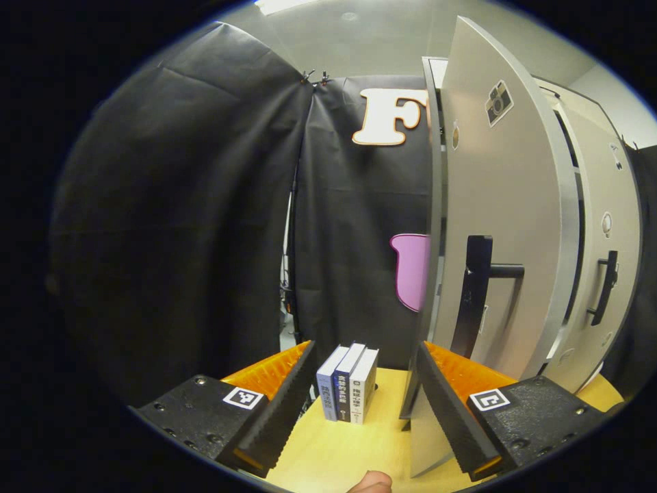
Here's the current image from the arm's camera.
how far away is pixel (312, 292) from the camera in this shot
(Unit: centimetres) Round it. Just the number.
72
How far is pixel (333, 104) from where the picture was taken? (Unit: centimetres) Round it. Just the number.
70
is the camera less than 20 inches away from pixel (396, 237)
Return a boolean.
false
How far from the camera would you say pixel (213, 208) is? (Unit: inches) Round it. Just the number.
21
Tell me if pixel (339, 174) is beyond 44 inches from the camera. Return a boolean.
false
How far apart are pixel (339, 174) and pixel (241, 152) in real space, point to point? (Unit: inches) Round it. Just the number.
13
